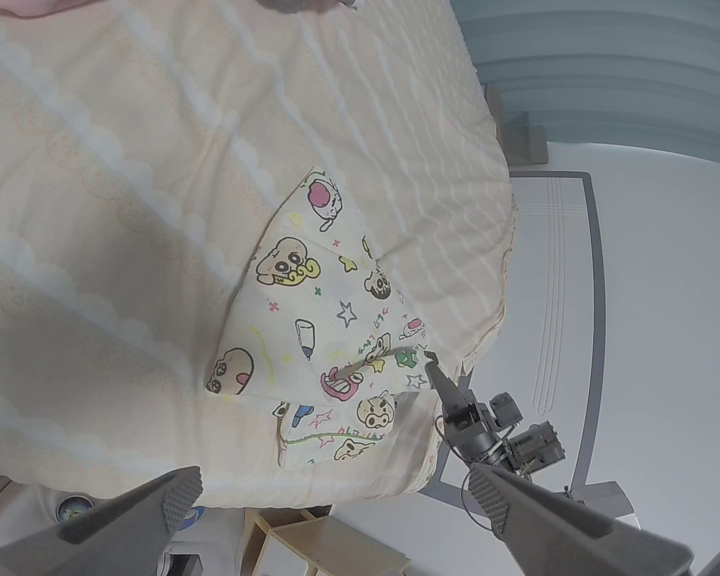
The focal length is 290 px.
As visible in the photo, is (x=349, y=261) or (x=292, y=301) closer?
(x=292, y=301)

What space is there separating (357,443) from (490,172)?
79.1cm

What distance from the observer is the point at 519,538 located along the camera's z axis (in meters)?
0.055

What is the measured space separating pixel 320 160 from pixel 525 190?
1309mm

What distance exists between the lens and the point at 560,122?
4.240 ft

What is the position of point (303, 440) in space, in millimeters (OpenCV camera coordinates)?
(-55, 150, 251)

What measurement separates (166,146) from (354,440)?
0.320m

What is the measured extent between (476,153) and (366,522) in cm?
121.6

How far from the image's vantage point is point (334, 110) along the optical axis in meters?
0.289

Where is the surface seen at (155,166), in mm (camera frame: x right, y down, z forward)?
(-123, -80, 146)

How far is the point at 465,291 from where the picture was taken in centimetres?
62.2

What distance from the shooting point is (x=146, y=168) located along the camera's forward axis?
5.56 inches

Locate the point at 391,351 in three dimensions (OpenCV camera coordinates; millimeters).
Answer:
(37, 72, 323)

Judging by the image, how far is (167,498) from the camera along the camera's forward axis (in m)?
0.055

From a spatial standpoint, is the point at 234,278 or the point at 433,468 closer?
the point at 234,278

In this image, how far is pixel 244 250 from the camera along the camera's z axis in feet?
0.657

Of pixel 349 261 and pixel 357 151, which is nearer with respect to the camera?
pixel 349 261

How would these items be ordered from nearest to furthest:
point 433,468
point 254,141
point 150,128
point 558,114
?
point 150,128
point 254,141
point 433,468
point 558,114

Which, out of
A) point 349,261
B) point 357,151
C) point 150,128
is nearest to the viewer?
point 150,128

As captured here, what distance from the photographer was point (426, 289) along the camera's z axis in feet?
1.712

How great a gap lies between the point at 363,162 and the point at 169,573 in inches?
28.92

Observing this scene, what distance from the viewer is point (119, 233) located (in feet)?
0.421

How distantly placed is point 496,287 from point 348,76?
593mm
